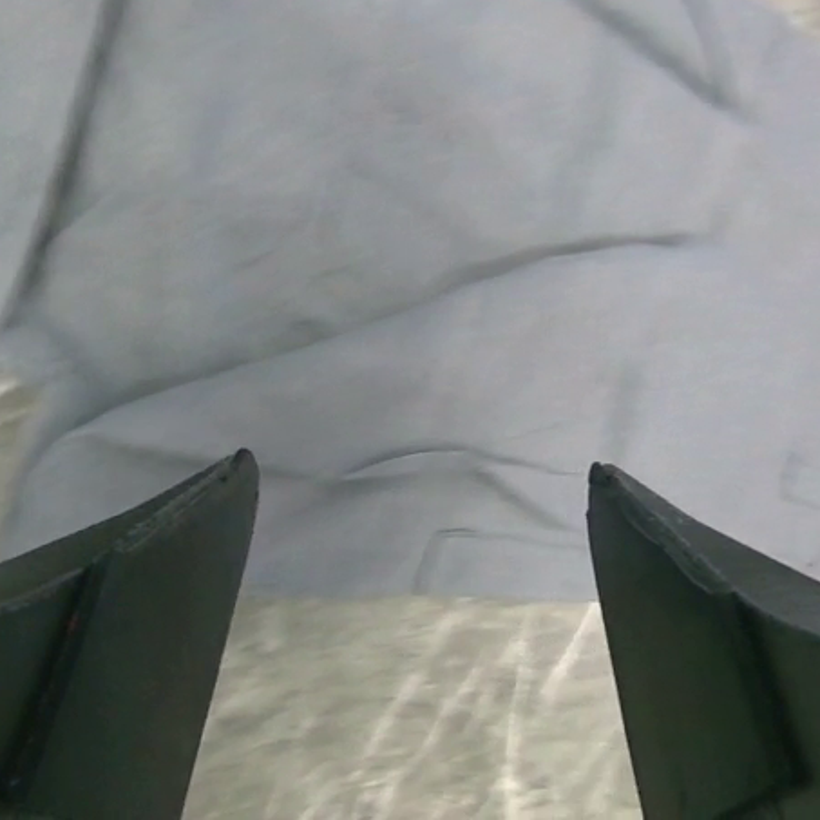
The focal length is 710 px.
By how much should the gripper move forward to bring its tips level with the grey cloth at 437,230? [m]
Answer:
About 0.154 m, forward only.
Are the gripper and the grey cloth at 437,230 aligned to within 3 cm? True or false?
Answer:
false
